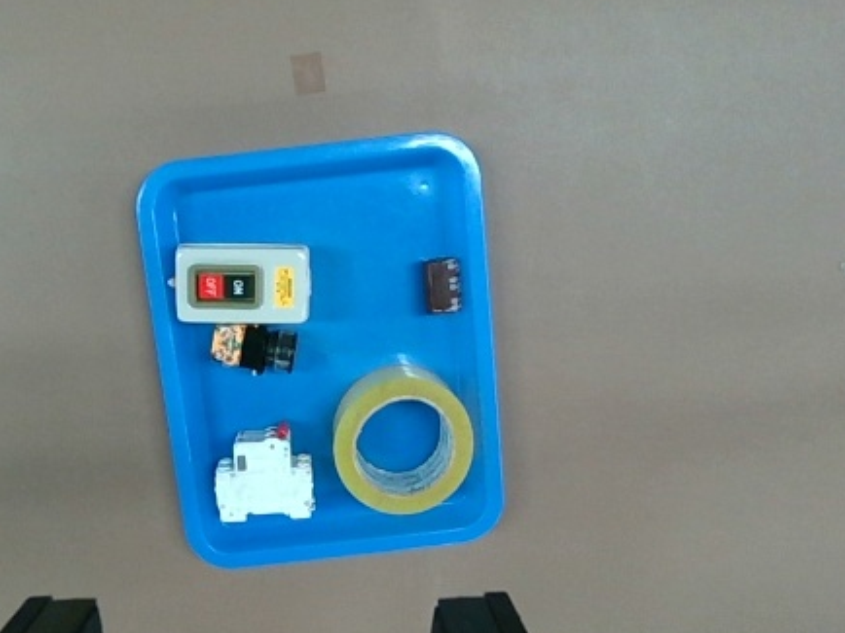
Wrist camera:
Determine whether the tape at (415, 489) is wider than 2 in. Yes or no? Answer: yes
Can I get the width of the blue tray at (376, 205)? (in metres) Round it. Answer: 0.26 m
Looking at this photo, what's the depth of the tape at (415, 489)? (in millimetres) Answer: 608 mm
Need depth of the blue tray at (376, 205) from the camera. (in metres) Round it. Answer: 0.60 m
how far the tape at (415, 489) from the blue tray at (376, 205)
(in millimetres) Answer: 230 mm
